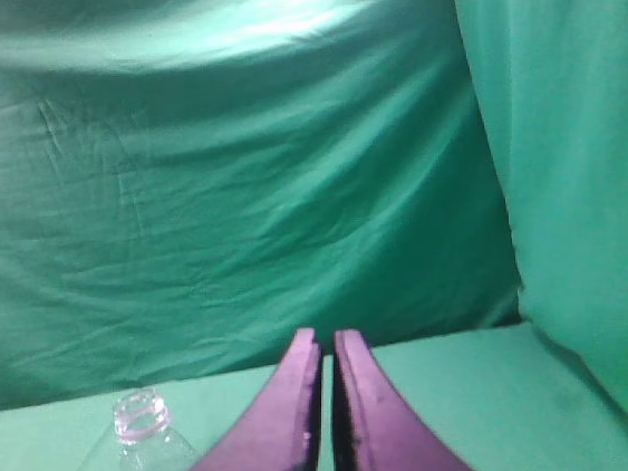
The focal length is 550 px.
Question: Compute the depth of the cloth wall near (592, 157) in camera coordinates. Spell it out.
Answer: Forty centimetres.

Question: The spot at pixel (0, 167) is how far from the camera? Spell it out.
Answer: Seventy-four centimetres.

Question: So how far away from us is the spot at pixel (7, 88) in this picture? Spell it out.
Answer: Seventy-one centimetres.

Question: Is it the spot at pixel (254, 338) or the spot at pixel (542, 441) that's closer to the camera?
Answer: The spot at pixel (542, 441).

